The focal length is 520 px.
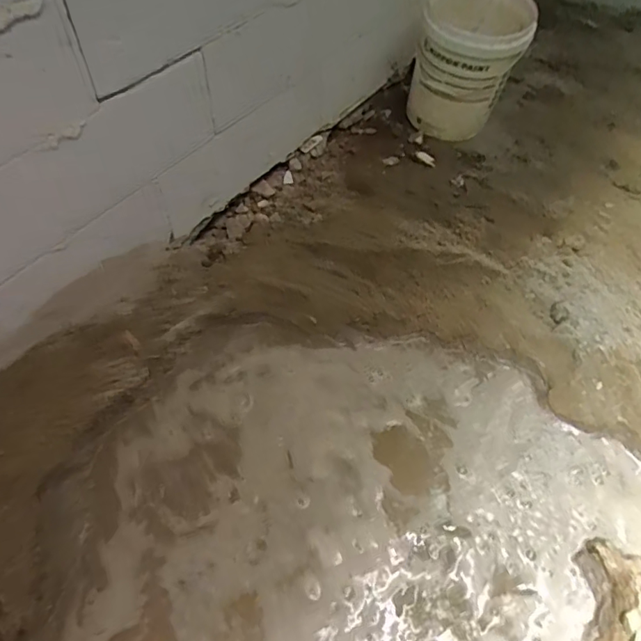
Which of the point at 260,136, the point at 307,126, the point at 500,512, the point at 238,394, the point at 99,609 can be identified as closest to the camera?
the point at 99,609

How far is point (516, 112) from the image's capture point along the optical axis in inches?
68.74

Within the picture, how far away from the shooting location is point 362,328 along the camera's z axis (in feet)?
3.265

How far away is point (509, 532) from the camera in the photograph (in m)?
0.804

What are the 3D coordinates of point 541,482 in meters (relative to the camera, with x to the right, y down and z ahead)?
(0.351, 0.258, 0.844)

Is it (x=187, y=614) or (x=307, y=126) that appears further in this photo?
(x=307, y=126)

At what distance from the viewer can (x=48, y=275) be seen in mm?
979

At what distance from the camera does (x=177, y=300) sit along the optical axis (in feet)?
3.634

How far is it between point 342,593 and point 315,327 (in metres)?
0.445

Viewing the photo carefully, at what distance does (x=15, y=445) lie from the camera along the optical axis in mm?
792

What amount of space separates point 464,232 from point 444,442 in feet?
2.136

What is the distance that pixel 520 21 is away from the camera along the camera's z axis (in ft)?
5.055

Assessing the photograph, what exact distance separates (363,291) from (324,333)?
223 mm

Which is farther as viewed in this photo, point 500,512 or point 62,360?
point 62,360

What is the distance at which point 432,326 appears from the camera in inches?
39.10

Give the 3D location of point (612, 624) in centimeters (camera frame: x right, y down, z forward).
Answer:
(38.1, 39.7, 69.9)

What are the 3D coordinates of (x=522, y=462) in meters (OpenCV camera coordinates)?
(0.329, 0.232, 0.865)

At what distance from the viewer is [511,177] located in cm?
153.3

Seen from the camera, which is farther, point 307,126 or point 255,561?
point 307,126

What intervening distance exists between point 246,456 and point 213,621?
0.240m

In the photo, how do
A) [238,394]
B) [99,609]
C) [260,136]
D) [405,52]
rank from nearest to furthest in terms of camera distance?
[99,609], [238,394], [260,136], [405,52]

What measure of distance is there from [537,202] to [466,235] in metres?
0.292

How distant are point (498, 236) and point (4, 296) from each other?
115.5 cm
